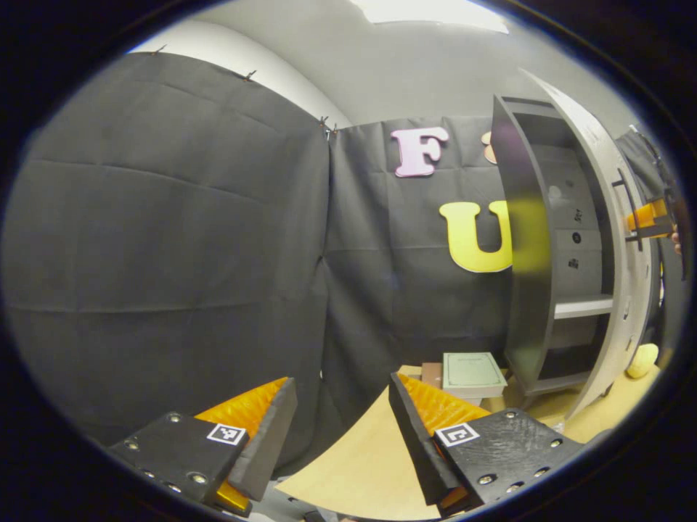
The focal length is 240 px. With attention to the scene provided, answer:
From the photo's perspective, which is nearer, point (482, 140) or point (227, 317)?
point (227, 317)

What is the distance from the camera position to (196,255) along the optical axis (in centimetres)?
55.2

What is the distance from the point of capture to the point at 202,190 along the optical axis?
56.4 cm

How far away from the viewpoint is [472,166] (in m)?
0.90

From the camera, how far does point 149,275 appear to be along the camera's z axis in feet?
1.38

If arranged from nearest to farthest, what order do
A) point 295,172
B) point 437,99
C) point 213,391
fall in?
point 213,391
point 295,172
point 437,99

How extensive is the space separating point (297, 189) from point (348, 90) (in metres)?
2.08

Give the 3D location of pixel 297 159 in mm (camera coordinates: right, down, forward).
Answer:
(-236, -542, 971)

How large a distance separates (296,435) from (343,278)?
913mm

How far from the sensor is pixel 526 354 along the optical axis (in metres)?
0.43

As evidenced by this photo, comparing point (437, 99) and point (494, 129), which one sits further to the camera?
point (437, 99)

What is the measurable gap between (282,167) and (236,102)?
399mm

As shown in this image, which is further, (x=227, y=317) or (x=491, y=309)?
(x=491, y=309)

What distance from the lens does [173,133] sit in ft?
1.44

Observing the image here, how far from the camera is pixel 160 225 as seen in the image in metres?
0.45

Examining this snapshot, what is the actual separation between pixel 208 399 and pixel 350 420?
88.7 centimetres

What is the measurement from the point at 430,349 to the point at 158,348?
997 mm

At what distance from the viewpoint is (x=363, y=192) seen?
3.493ft

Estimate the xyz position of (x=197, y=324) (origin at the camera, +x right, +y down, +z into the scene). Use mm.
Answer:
(-425, 202, 531)

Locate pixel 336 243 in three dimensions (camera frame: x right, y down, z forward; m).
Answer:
(-0.055, -0.093, 1.063)

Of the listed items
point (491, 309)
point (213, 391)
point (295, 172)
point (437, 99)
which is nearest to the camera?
point (213, 391)

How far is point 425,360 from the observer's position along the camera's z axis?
0.91 metres

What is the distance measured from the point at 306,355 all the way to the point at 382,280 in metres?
0.51
